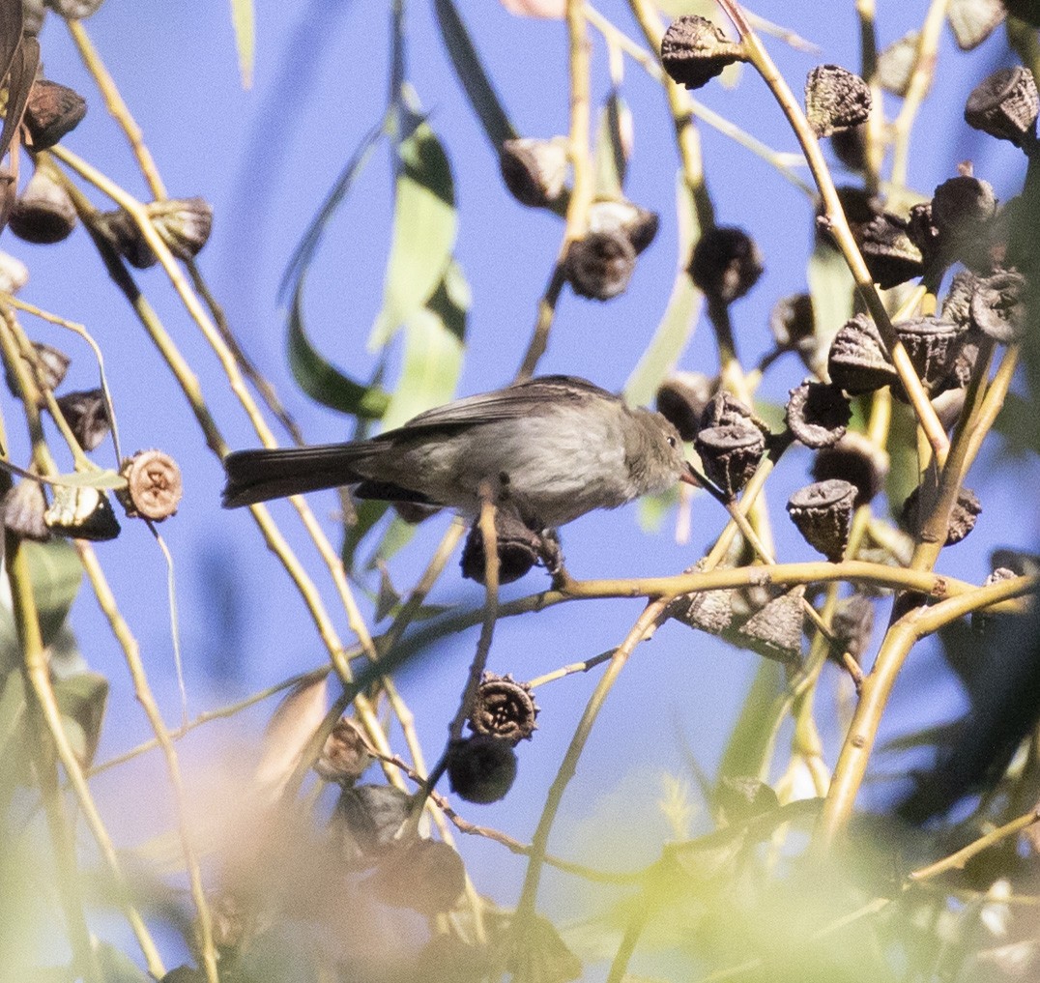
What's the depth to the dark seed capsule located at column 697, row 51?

45.1 cm

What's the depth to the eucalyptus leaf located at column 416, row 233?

60.7 cm

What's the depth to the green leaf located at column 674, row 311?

59.4 cm

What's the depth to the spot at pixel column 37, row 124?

48.5 cm

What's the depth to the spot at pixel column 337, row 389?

58.9 cm

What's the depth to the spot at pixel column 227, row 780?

39.8 cm

